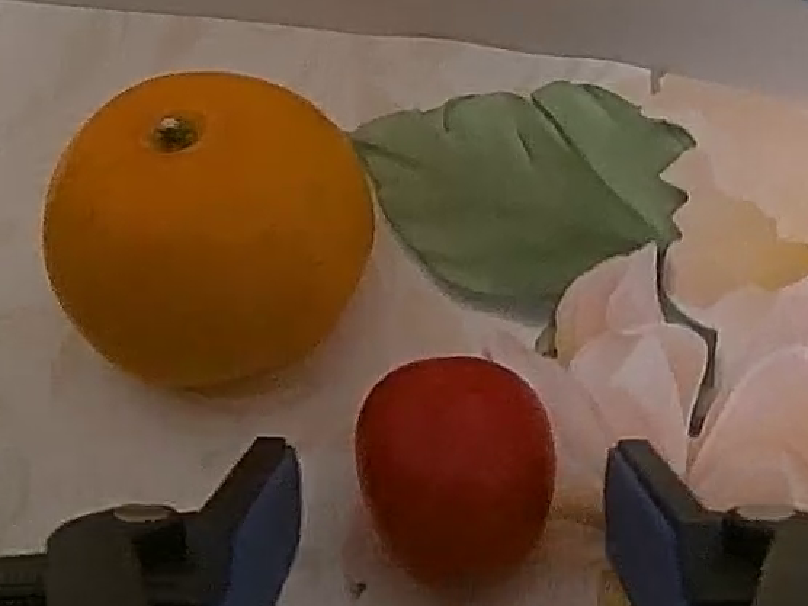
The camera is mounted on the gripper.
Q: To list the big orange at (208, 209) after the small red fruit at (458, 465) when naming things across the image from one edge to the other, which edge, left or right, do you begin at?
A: Right
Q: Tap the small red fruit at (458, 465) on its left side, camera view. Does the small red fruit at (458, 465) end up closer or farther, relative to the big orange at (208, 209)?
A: Farther
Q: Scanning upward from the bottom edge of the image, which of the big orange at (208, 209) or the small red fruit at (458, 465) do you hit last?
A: The big orange
